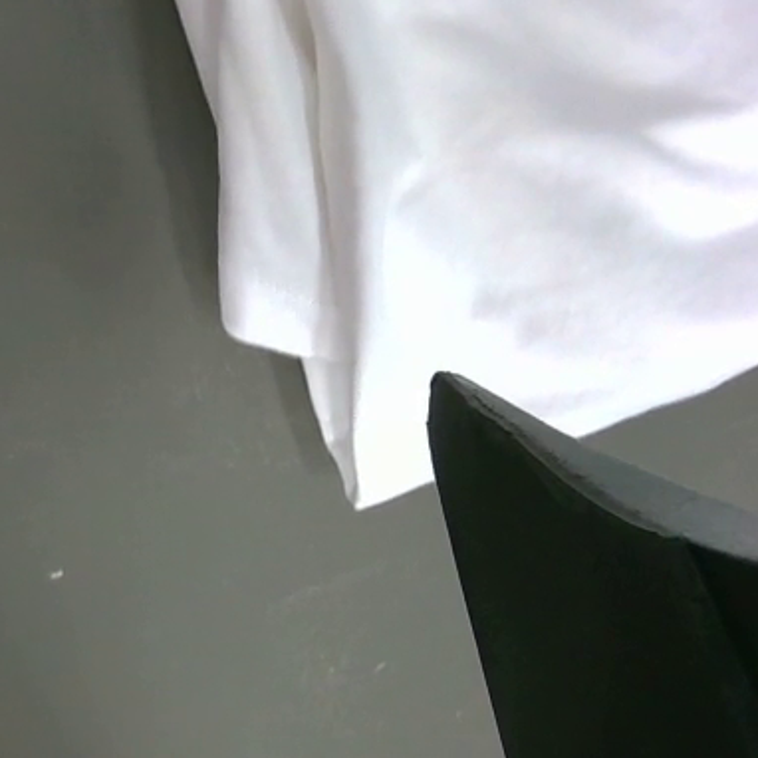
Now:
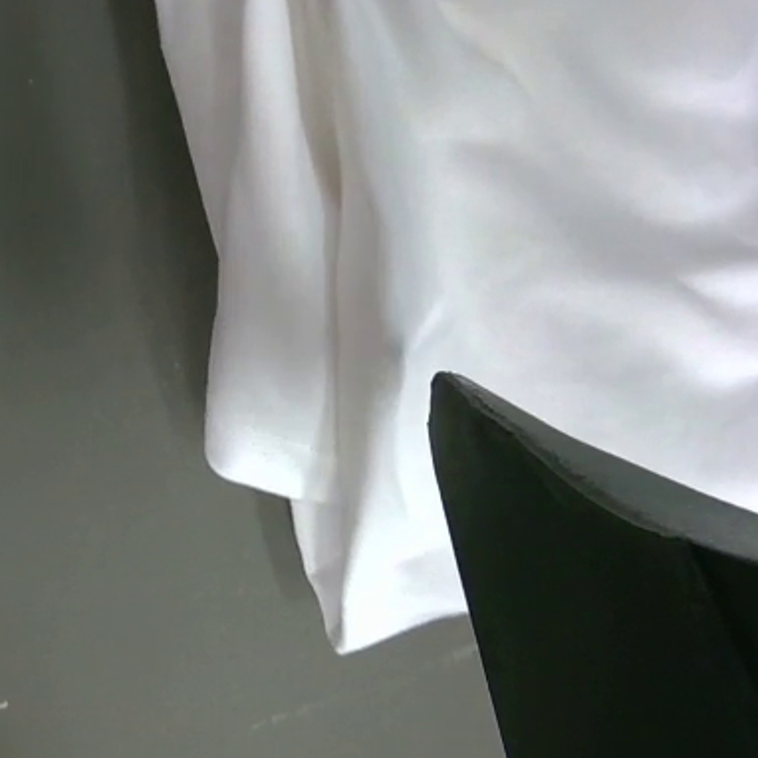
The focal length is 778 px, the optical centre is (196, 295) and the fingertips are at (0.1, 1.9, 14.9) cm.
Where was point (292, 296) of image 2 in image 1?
[281, 159]
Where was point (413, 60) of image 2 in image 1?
out of view
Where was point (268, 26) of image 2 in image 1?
out of view
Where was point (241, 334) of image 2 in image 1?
[240, 197]
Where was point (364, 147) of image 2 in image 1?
[329, 14]
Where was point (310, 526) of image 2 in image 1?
[323, 388]
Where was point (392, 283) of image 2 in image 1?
[369, 142]
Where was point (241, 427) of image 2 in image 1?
[249, 285]
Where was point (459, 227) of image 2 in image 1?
[429, 93]
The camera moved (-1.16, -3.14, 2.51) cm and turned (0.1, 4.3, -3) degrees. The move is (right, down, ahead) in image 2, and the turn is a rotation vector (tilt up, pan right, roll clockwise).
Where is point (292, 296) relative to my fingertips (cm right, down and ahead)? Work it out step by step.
Same point in image 1: (281, 159)
Lens distortion: small
With the camera's turn undone = (281, 159) rotated by (-0.1, -4.3, 3) degrees = (229, 164)
Parallax in y = 164 − 296 = -132 px
Pixels from centre = 164 − 295 = -131 px
Depth = (focal length × move down − pixels from centre × move ahead) ÷ parallax = (778 × (-3.14) − (-131) × 2.51) ÷ (-132) = (-2442.92 − (-328.81)) ÷ (-132) = -2114.11 ÷ (-132) = 16.0 cm
Right of the camera = (x − centre x) × depth ÷ focal length = (292 − 196) × 16.0 ÷ 778 = 2.0 cm
Down from the camera = (y − centre y) × depth ÷ focal length = (296 − 295) × 16.0 ÷ 778 = 0.0 cm
Offset = (right, down, depth) − fingertips = (2.0, 0.0, 16.0) − (0.1, 1.9, 14.9) = (1.9, -1.9, 1.1) cm
Between the fingers? no
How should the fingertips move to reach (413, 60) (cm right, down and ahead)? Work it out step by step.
Same point in image 1: out of view, so can't triangulate
Depth by eye ≈ 13.9 cm
Right of the camera = (x − centre x) × depth ÷ focal length = (413 − 196) × 13.9 ÷ 778 = 3.9 cm
Down from the camera = (y − centre y) × depth ÷ focal length = (60 − 295) × 13.9 ÷ 778 = -4.2 cm
Offset = (right, down, depth) − fingertips = (3.9, -4.2, 13.9) − (0.1, 1.9, 14.9) = (3.8, -6.1, -1.0) cm
Between the fingers? no
